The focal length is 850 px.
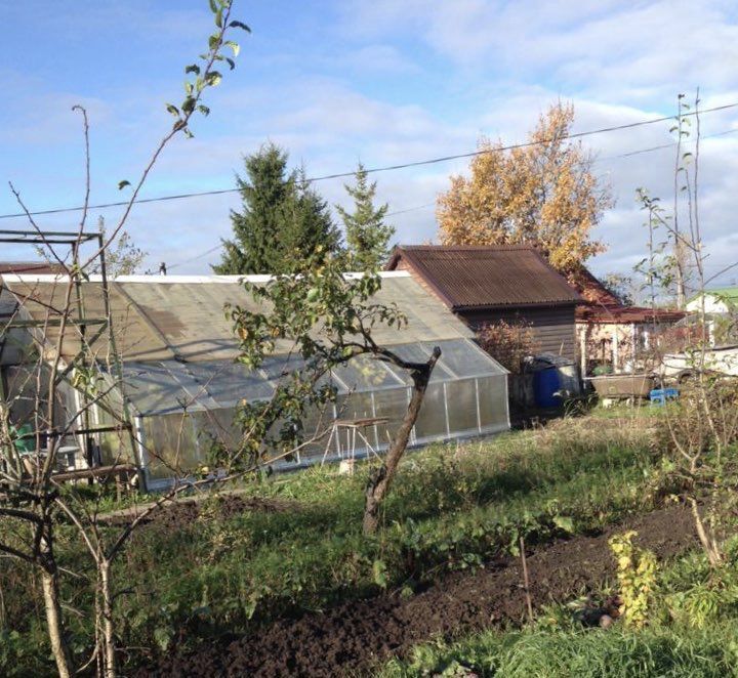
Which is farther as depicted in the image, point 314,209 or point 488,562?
point 314,209

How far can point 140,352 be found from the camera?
1380 centimetres

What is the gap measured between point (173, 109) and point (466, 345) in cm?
1514

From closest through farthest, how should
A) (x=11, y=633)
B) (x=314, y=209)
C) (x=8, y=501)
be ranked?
(x=8, y=501) → (x=11, y=633) → (x=314, y=209)

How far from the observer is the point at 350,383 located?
15.3 meters

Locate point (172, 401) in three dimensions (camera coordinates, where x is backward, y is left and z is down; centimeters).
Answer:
(-1295, 300, 96)

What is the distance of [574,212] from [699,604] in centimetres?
2981

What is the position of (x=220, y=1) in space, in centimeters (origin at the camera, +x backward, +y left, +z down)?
(-303, 53, -121)

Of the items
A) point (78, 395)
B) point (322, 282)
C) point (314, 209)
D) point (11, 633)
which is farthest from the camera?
point (314, 209)

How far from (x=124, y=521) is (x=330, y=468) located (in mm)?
4659

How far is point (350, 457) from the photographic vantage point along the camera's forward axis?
14289mm

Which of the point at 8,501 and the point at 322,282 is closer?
the point at 8,501

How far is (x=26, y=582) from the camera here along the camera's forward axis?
634cm

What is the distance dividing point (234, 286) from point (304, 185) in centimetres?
1401

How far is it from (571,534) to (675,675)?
4.31 meters

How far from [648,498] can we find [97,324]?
8.17 meters

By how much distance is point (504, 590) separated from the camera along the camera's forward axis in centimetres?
655

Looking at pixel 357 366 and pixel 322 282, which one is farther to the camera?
pixel 357 366

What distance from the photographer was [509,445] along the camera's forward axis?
44.0 feet

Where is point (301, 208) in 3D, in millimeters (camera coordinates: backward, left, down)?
(-30062, 2379, -4631)

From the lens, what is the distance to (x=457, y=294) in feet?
70.5

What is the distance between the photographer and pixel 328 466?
1377 cm

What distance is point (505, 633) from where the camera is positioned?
5645 mm
